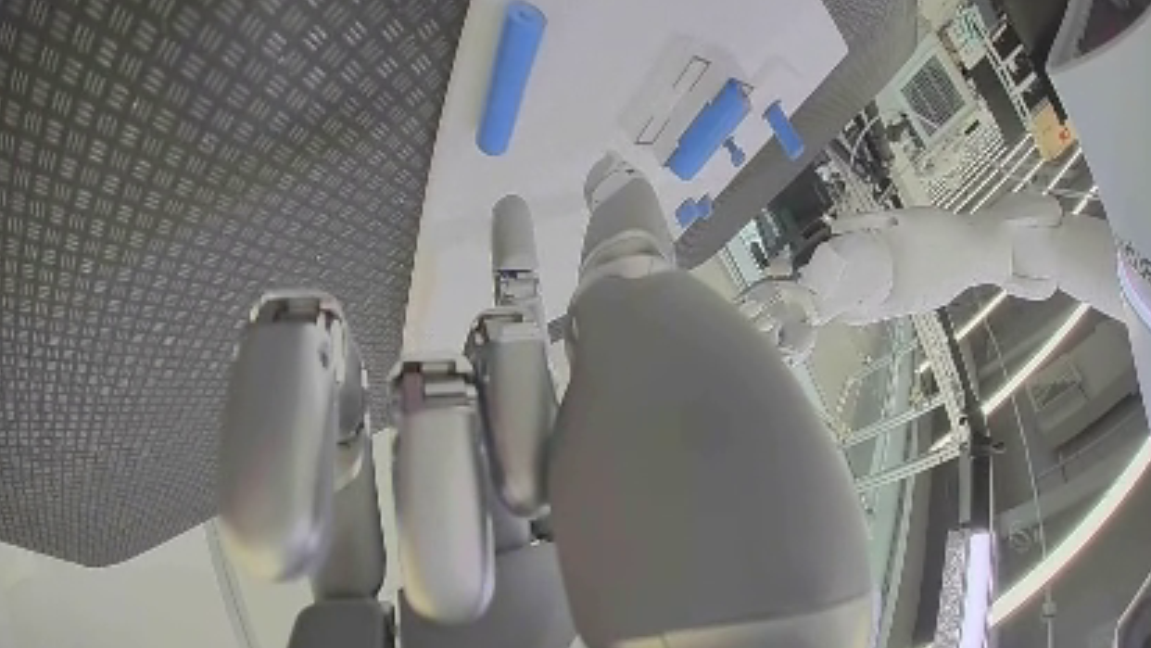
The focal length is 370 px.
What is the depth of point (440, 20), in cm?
10.6
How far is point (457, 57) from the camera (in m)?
0.118
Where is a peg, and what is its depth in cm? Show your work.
Position in the image: (512, 73)
Edge pixels: (493, 153), (528, 4)
Apparent size = sqrt((528 - 493)^2 + (153 - 4)^2) = 153 px
True size ≈ 5.0 cm
Distance = focal length * true size / apparent size = 370 * 5.0 / 153 = 12.1 cm
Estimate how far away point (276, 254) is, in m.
0.130
